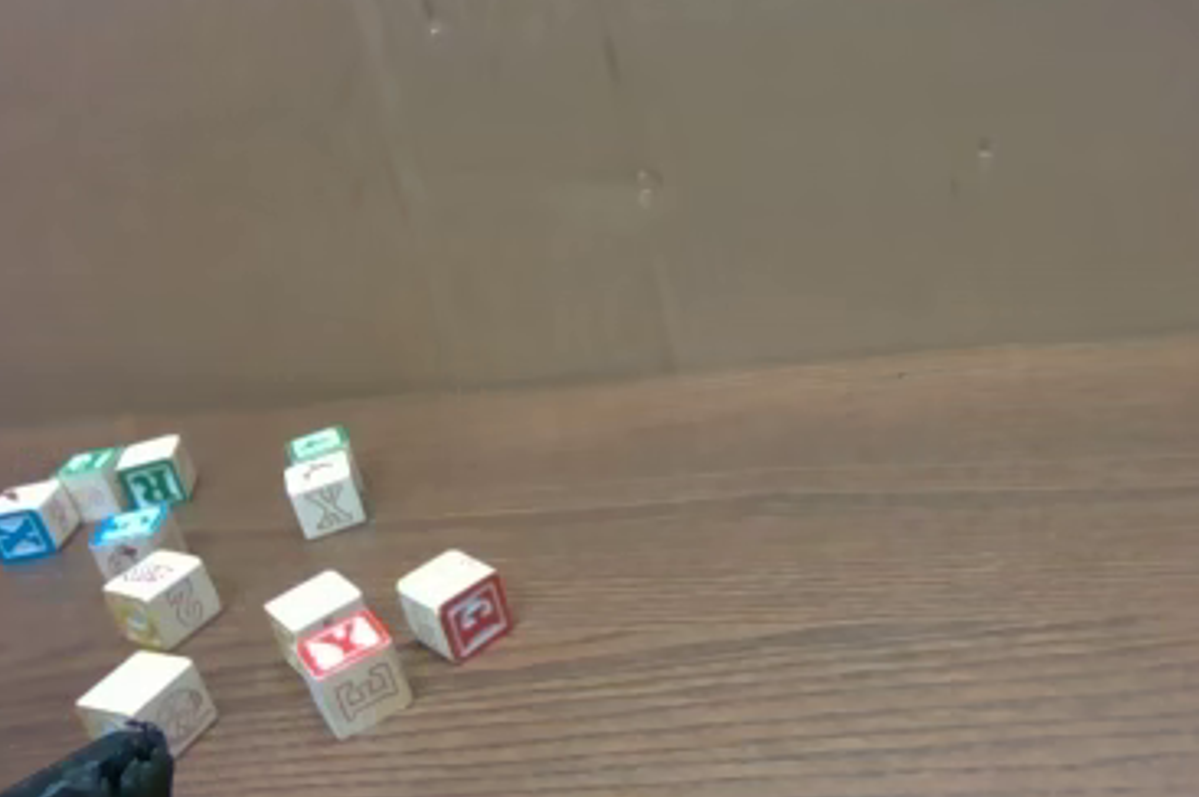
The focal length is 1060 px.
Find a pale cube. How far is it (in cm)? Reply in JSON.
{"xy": [164, 599], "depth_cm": 45.6}
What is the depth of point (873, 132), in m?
0.573
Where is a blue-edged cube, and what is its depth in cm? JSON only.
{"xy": [27, 520], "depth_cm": 55.2}
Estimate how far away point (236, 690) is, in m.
0.429
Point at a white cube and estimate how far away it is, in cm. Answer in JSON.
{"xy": [148, 690], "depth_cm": 38.5}
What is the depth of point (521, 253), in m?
0.641
